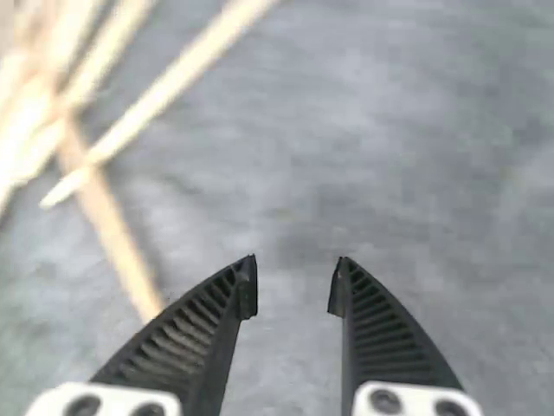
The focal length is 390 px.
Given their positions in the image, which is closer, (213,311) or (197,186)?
(213,311)

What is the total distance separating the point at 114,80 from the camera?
145 millimetres

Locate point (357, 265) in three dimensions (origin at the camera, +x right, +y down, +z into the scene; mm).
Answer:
(22, 18, 121)

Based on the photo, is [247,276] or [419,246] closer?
[247,276]

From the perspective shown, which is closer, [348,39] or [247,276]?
[247,276]

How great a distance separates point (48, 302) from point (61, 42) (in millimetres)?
98

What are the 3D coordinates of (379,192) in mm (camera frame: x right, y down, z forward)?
(34, -6, 141)

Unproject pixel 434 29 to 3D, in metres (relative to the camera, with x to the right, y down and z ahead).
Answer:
(0.052, -0.063, 0.137)

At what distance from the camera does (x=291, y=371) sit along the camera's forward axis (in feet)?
0.480

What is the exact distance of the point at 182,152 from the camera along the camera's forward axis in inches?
5.71

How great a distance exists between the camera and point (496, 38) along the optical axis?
136 mm

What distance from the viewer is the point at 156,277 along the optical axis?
0.485 ft

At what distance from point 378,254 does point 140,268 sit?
89 mm

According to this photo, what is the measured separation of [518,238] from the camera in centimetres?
13.9

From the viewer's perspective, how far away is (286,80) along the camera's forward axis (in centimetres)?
14.1

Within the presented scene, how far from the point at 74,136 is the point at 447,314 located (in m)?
0.152

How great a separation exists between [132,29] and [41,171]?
0.207 feet

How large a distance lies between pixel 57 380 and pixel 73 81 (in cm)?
11.4

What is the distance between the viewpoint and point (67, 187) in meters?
0.148

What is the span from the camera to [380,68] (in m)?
0.139

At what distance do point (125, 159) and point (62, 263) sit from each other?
47 millimetres
